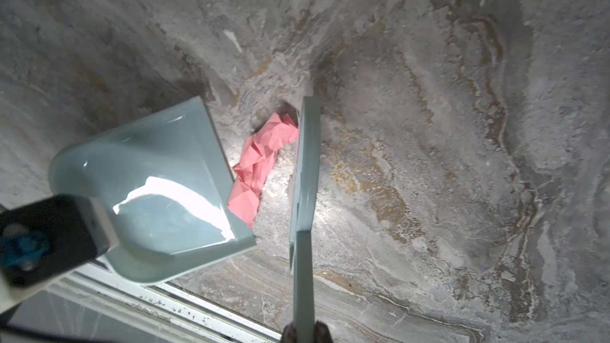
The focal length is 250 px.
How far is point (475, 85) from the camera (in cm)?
17.0
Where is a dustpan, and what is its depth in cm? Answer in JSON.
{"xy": [147, 155], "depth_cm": 20.1}
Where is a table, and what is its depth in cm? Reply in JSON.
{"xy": [480, 144], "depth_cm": 18.6}
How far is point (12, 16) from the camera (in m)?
0.177
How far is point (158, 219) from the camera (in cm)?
22.5
